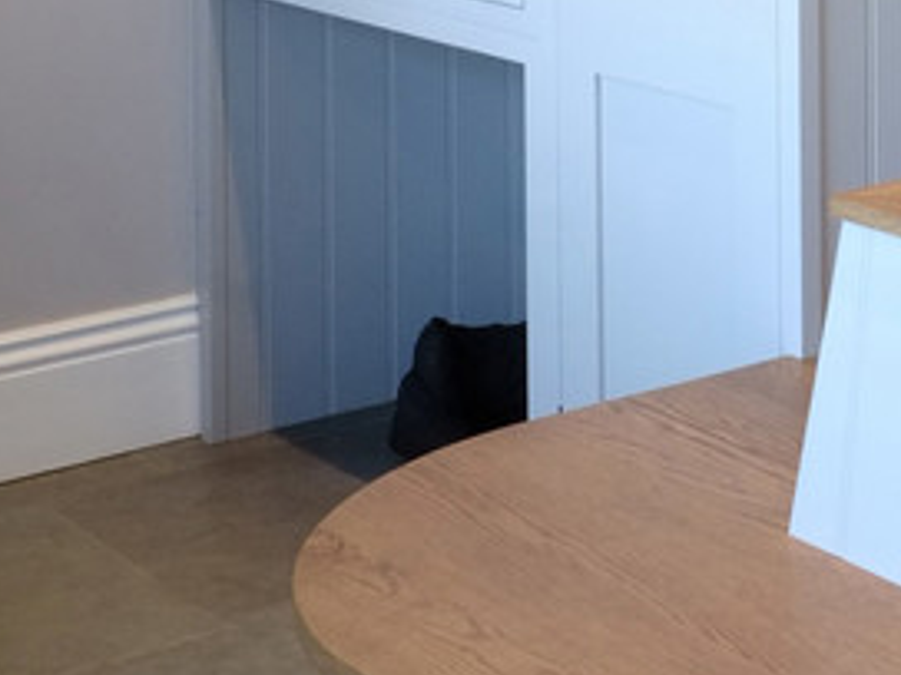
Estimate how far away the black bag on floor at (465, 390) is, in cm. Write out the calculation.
Edge pixels: (439, 318), (438, 450)
Actual size ≈ 19.4 cm
Size in pixels = √((439 - 438)² + (450 - 318)²) = 132 px
Focal length ≈ 2720 px
Depth = focal length · actual size / size in pixels = 2720 · 19.4 / 132 = 399.8 cm
